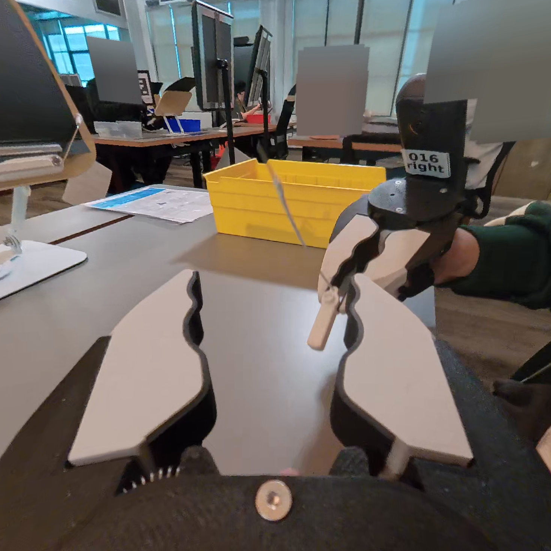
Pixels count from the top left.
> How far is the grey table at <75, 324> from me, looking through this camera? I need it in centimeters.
The grey table at <75, 324> sits about 31.9 centimeters away.
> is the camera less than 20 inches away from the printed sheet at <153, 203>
no
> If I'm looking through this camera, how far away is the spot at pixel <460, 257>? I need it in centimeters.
31.1 centimeters from the camera.
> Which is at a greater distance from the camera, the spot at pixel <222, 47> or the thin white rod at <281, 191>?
The spot at pixel <222, 47>.
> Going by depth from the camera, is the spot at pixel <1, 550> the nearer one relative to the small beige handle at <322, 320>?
yes
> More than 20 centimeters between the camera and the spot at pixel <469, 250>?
yes
